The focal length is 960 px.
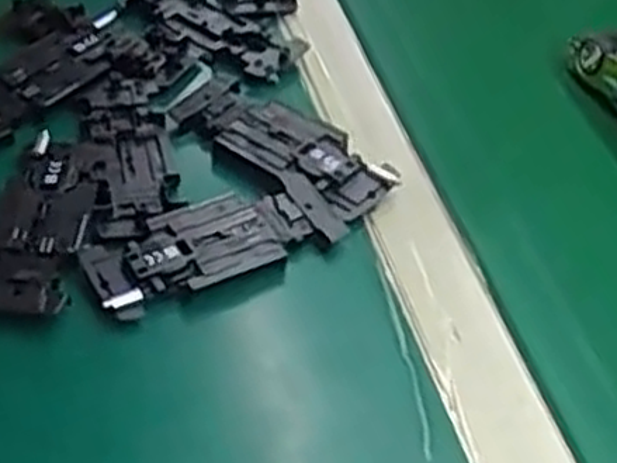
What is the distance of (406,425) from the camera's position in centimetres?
40.8

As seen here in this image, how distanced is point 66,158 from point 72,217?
0.046m

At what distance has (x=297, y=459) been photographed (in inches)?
15.31

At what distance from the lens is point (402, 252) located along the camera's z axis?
0.488 meters

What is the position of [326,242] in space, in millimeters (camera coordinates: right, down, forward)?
(7, 6, 477)

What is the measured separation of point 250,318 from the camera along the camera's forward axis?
0.435 metres

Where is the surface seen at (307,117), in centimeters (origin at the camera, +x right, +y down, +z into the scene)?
(-0.3, -6.0, 53.1)

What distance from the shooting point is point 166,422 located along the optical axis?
386 millimetres

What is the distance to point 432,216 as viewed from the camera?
0.512m

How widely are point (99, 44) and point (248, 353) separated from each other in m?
0.235

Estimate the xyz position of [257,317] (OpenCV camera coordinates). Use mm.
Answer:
(-23, 39, 436)

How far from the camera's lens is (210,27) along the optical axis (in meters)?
0.600

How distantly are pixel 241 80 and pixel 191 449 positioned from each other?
0.824ft

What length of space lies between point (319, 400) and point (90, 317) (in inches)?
4.22

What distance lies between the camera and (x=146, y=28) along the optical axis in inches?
23.08

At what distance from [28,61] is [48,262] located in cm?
15.5

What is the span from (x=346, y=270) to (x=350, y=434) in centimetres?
9.2

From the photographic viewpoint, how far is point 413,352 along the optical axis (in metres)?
0.439
